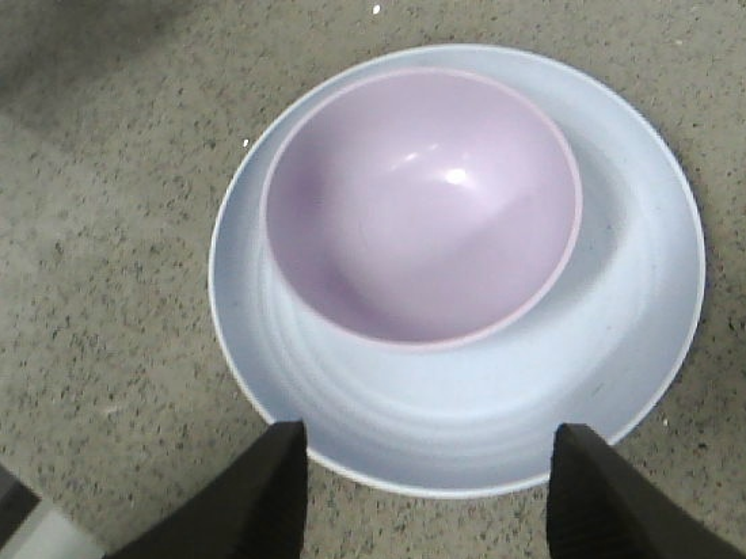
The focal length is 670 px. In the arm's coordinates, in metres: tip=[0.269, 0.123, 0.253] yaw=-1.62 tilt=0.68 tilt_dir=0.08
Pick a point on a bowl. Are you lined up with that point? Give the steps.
Bowl: pixel (422, 196)
Going straight down, the gripper lands at: (461, 492)
Gap right in the picture ≈ -0.021 m
Gap up in the picture ≈ 0.144 m
Picture right, in the arm's axes = (cos(yaw), sin(yaw)) = (cos(-1.62), sin(-1.62)) = (-0.049, -0.999)
Picture up, in the arm's axes = (-sin(yaw), cos(yaw)) = (0.999, -0.049)
Move = gap right · picture right + gap up · picture up = -0.021 · (-0.049, -0.999) + 0.144 · (0.999, -0.049) = (0.145, 0.014) m
Target = tip + move = (0.269, 0.123) + (0.145, 0.014) = (0.414, 0.137) m
Length of the move = √(0.145² + 0.014²) = 0.146 m
Lined up (within 0.02 m)? 0.146 ≥ 0.02, so no
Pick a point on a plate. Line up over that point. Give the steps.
Plate: pixel (440, 423)
Going straight down, the gripper lands at: (461, 492)
Gap right in the picture ≈ -0.010 m
Gap up in the picture ≈ 0.030 m
Picture right, in the arm's axes = (cos(yaw), sin(yaw)) = (cos(-1.62), sin(-1.62)) = (-0.049, -0.999)
Picture up, in the arm's axes = (-sin(yaw), cos(yaw)) = (0.999, -0.049)
Move = gap right · picture right + gap up · picture up = -0.010 · (-0.049, -0.999) + 0.030 · (0.999, -0.049) = (0.030, 0.009) m
Target = tip + move = (0.269, 0.123) + (0.030, 0.009) = (0.299, 0.132) m
Length of the move = √(0.030² + 0.009²) = 0.031 m
Lined up already (within 0.02 m)? 0.031 ≥ 0.02, so no
